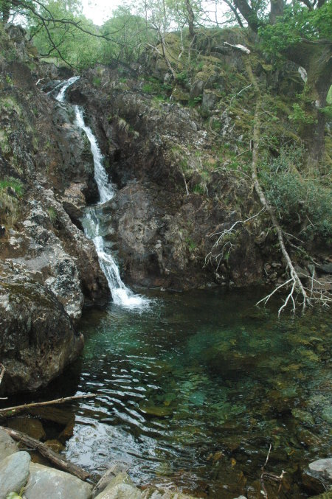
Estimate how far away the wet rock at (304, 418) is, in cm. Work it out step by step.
Opposite edges: (292, 409), (314, 424)
Real span ≈ 41.7 cm
Span in the image = √((314 − 292)² + (424 − 409)²) = 27 px
Focal length ≈ 330 px
Depth = focal length × real span ÷ span in the image = 330 × 41.7 ÷ 27 = 509.7 cm
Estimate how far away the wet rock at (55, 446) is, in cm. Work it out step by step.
Opposite edges: (46, 440), (62, 451)
Real span ≈ 24.4 cm
Span in the image = √((62 − 46)² + (451 − 440)²) = 19 px
Depth = focal length × real span ÷ span in the image = 330 × 24.4 ÷ 19 = 423.8 cm
